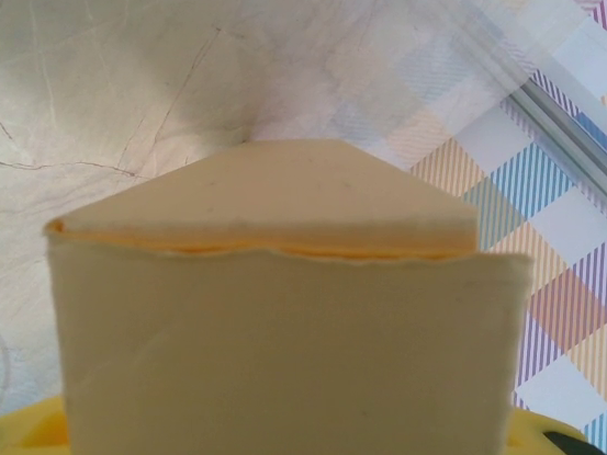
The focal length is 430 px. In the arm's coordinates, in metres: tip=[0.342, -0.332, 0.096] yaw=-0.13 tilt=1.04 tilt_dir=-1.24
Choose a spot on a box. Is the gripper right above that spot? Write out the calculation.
Box: pixel (291, 366)
Going straight down, the gripper lands at: (75, 126)
Error right in the picture ≈ 0.007 m
Error up in the picture ≈ 0.048 m (as if seen from straight overhead; perspective puts the point's pixel below the landing spot)
Picture right, in the arm's axes = (cos(yaw), sin(yaw)) = (cos(-0.13), sin(-0.13)) = (0.992, -0.130)
Picture up, in the arm's axes = (-sin(yaw), cos(yaw)) = (0.130, 0.992)
Move = error right × picture right + error up × picture up = 0.007 × (0.992, -0.130) + 0.048 × (0.130, 0.992) = (0.013, 0.047) m
Goal = tip + move = (0.342, -0.332) + (0.013, 0.047) = (0.355, -0.285) m
Length of the move = √(0.013² + 0.047²) = 0.049 m
Lined up (within 0.02 m)? 0.049 ≥ 0.02, so no
